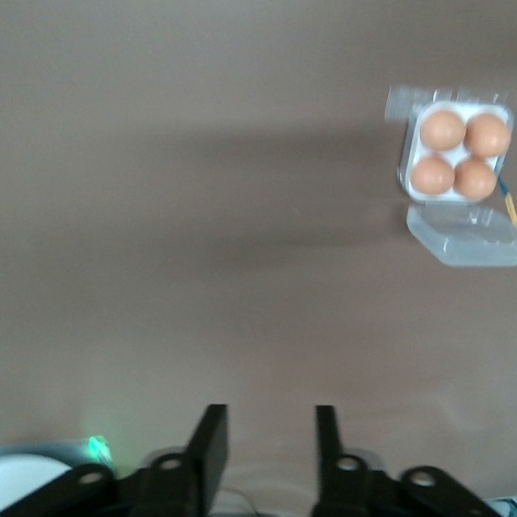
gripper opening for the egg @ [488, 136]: 44 mm
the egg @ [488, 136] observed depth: 429 mm
